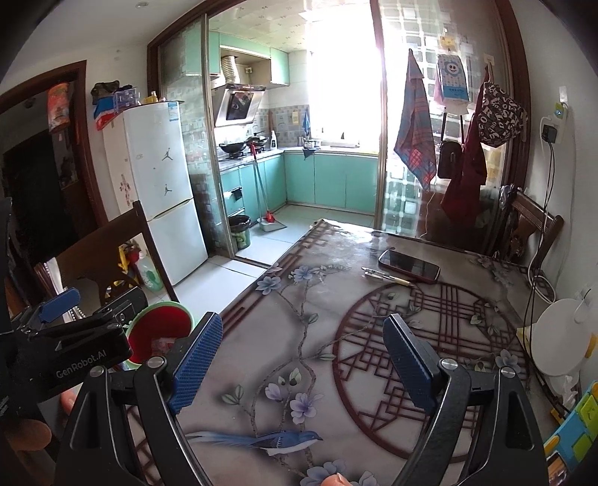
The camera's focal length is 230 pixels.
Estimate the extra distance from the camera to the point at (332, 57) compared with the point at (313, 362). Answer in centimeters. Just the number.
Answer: 193.6
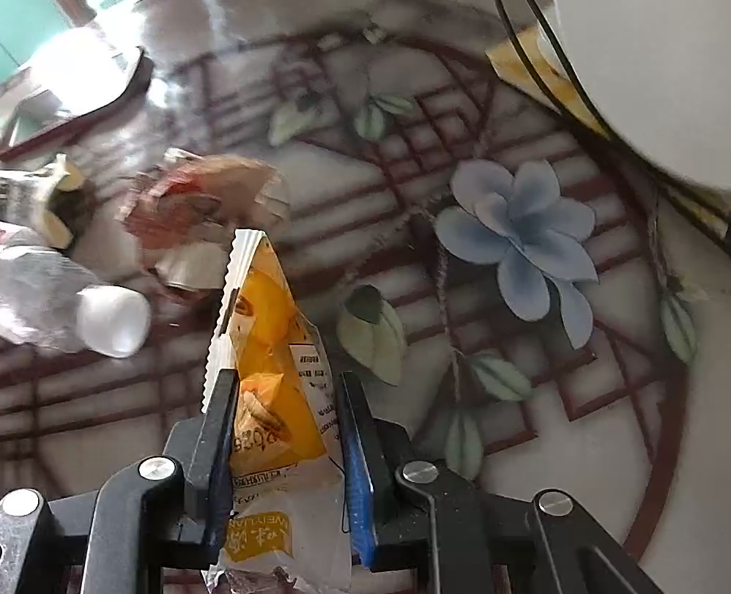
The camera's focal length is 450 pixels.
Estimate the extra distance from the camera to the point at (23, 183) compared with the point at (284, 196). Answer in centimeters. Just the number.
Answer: 3.4
